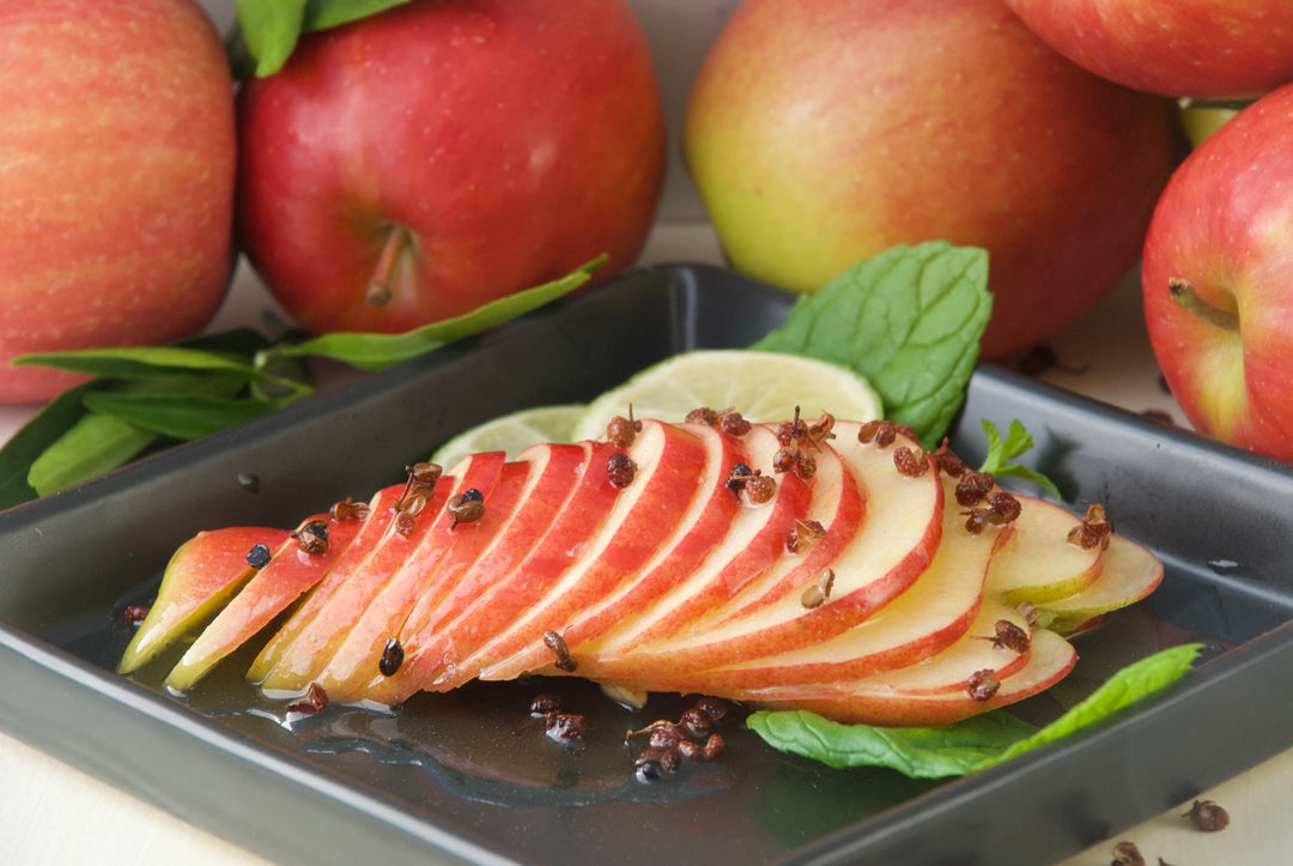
Can you tell me which is farther away, the apple stem located at x=387, y=267 or the fan of apple slices?
the apple stem
Find the depth of the surface at x=190, y=569.
11.0 in
Distance of the thin apple slice located at x=851, y=567 from camera < 20 in?
yes
Depth reading at the lime slice located at x=734, y=388?
13.0 in
